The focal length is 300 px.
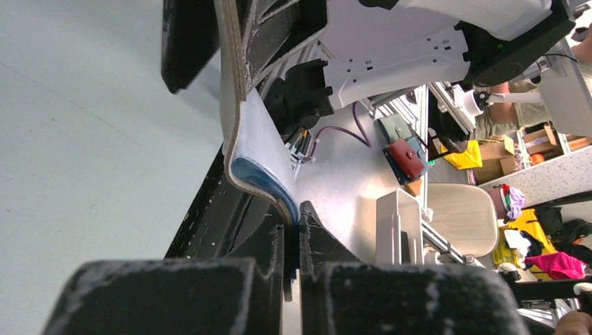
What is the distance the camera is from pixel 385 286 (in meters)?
0.03

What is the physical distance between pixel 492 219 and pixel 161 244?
4.410 ft

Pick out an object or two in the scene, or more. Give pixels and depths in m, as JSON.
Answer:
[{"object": "card holder", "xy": [254, 135], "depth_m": 0.115}]

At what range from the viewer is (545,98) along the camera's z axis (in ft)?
2.76

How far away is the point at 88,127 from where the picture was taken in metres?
0.36

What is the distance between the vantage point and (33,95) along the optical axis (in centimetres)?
33.8

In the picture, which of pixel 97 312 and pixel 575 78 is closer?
pixel 97 312

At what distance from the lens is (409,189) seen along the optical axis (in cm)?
80.4

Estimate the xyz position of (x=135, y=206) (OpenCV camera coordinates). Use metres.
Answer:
(-0.199, 0.048, 0.374)

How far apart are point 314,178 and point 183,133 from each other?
26.4cm

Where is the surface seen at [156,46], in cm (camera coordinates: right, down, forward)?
(-21.2, -18.4, 45.6)

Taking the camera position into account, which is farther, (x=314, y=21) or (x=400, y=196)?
(x=400, y=196)

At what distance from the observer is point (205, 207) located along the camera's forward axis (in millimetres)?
433

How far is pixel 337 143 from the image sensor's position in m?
0.68

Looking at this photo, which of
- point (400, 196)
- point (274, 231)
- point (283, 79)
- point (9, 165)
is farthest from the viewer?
point (400, 196)

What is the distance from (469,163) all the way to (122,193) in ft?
11.05

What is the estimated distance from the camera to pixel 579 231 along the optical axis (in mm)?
3315

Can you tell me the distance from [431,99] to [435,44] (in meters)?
1.03
